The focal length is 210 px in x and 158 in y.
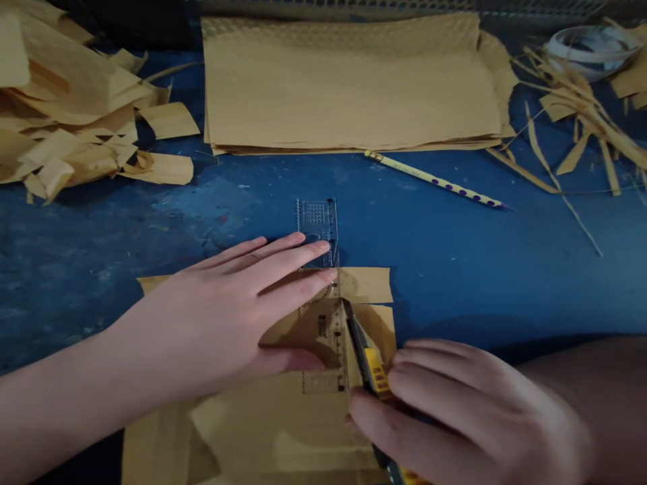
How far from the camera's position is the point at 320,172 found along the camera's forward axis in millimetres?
204

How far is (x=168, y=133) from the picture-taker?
18.9 centimetres

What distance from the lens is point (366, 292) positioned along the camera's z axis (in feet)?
0.58

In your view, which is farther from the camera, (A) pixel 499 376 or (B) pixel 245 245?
(B) pixel 245 245

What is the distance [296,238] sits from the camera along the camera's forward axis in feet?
0.58

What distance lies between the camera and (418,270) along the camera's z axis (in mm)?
194

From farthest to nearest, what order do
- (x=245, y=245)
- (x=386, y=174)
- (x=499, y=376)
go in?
1. (x=386, y=174)
2. (x=245, y=245)
3. (x=499, y=376)

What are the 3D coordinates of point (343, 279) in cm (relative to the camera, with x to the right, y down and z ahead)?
(1.7, 4.2, 18.4)

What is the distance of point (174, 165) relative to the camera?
0.18m

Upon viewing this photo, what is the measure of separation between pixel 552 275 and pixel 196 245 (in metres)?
0.33

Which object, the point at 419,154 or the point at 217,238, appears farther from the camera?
the point at 419,154

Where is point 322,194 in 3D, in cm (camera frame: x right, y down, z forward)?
(-0.1, -5.8, 19.9)

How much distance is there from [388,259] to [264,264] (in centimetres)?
11.1

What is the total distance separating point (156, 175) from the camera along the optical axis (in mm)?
177

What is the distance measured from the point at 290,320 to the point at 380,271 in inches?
3.55

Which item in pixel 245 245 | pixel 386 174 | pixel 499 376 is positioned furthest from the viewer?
pixel 386 174

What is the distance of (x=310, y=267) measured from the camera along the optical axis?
18.0 centimetres

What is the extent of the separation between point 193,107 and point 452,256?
0.31 meters

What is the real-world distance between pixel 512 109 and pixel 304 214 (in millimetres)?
290

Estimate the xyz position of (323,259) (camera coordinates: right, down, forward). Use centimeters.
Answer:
(0.0, 2.0, 18.3)

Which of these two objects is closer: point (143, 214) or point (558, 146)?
point (143, 214)

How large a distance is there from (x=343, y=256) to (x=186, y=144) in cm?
19.8

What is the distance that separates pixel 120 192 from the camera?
0.574 ft
